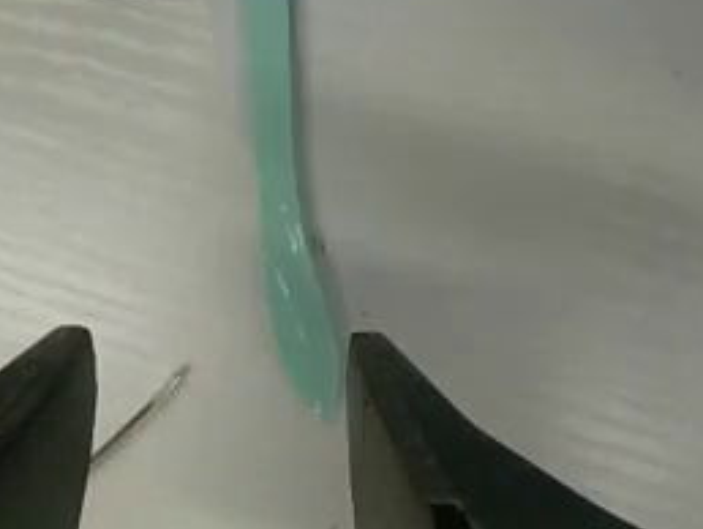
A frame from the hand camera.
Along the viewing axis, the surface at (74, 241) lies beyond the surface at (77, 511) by 6.5 cm.
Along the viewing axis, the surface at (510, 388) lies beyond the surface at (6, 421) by 10.8 cm.
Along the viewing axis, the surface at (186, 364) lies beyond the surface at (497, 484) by 12.1 cm.
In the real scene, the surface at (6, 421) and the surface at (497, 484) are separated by 4.8 cm, point to point.
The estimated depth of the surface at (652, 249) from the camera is 20.3 cm.
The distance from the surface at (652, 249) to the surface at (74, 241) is 11.0 cm.
